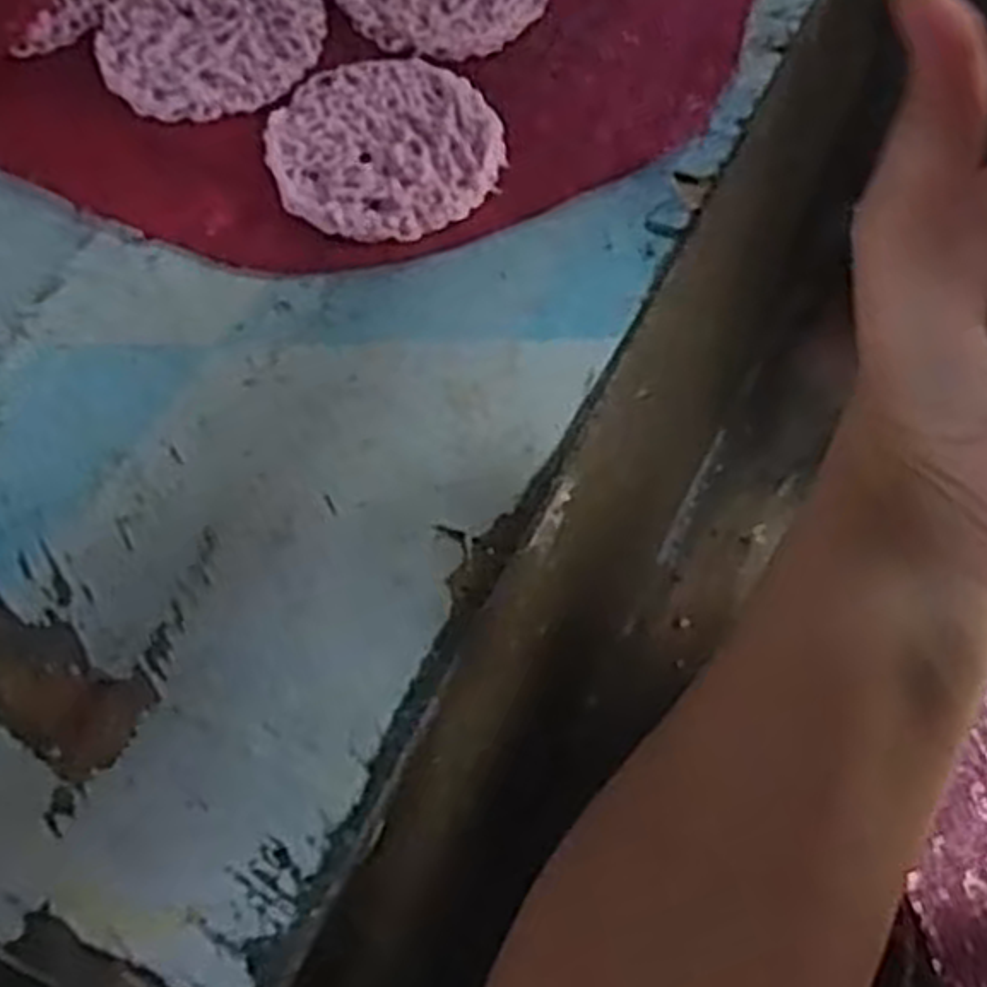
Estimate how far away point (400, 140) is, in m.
0.425
